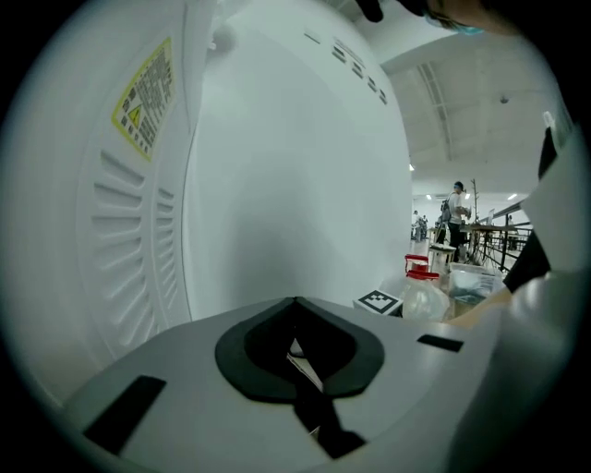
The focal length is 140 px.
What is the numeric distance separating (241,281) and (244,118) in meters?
0.31

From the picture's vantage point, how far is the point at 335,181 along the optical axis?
0.35 meters

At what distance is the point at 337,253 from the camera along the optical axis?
37.7cm

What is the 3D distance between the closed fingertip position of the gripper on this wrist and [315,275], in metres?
0.24

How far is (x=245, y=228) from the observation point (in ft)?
0.79

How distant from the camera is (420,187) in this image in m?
4.04

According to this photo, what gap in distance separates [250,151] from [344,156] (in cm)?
27.3

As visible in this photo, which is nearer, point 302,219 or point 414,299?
point 302,219

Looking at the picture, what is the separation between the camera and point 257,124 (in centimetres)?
22.5

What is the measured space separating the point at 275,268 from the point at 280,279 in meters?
0.03

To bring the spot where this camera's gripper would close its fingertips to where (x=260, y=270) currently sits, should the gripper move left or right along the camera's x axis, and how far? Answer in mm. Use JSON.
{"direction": "left", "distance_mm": 75}

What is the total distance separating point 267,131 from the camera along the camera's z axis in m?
0.24

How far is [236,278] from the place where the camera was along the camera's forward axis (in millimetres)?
238

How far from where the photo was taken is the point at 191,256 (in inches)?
7.64

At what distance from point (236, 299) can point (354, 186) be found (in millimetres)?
425

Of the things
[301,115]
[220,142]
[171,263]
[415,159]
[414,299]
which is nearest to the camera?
[171,263]

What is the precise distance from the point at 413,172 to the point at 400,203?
5522 mm

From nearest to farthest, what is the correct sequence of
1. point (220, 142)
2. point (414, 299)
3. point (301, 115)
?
point (220, 142)
point (301, 115)
point (414, 299)

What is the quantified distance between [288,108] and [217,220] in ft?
0.95

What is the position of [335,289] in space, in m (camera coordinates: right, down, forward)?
(0.119, 0.163, 0.390)

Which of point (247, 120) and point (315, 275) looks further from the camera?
point (315, 275)

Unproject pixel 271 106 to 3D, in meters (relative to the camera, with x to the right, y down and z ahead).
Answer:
(-0.052, -0.273, 0.232)

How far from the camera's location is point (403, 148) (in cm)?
67.1

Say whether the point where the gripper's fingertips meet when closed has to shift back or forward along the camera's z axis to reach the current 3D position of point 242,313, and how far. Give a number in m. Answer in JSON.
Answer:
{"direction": "back", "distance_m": 0.030}

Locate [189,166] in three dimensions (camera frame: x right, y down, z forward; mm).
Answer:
(-168, -109, 178)

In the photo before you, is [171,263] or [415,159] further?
[415,159]

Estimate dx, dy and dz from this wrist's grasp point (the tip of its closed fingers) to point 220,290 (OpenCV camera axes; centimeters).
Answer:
(-14.2, 4.6, 11.2)
